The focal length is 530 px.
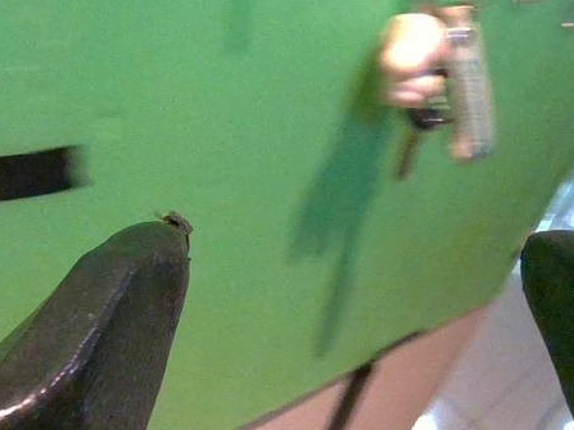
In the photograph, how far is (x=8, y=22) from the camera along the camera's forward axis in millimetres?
117

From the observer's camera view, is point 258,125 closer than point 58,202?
No

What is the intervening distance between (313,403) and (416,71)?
0.27 m

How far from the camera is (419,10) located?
8.29 inches

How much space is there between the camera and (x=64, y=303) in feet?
0.23

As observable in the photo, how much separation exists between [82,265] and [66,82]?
73 mm

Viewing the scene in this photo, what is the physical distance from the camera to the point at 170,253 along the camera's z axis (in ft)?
0.28

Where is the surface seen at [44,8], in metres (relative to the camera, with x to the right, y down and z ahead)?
(-0.055, -0.047, 0.120)

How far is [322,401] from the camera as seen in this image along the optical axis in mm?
398

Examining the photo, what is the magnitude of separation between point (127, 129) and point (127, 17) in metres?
0.03

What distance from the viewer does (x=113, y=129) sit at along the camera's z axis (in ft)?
0.49

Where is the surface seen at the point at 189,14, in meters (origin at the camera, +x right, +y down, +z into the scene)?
(-0.027, -0.055, 0.144)

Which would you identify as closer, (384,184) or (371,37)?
(371,37)

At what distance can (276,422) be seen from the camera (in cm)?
35.7

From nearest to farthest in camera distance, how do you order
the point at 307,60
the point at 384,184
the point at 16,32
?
the point at 16,32 → the point at 307,60 → the point at 384,184

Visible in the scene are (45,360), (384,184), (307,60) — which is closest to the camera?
(45,360)

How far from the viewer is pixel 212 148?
177mm

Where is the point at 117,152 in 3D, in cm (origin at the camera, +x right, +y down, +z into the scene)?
(-4.9, -1.8, 15.3)

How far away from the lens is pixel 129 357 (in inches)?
2.87

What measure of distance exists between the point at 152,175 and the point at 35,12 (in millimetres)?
59

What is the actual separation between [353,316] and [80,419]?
0.29m

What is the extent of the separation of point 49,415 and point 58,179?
9.9cm

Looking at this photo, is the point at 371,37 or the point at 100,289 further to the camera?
the point at 371,37
